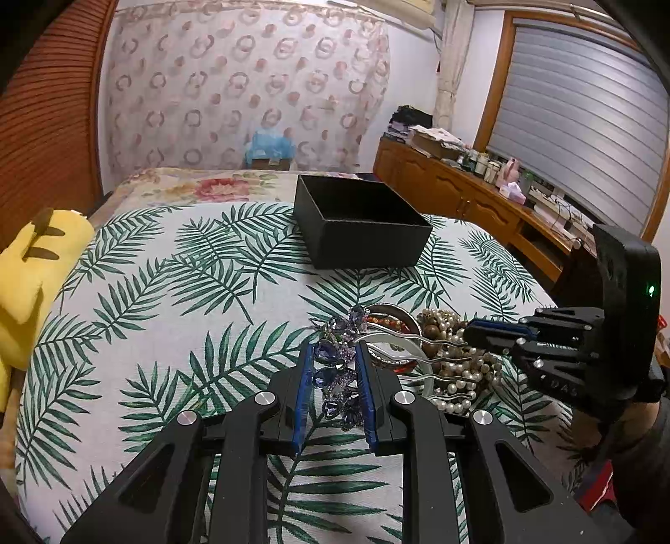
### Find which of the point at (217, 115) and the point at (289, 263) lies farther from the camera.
point at (217, 115)

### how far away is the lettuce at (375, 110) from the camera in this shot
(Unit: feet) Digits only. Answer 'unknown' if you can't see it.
unknown

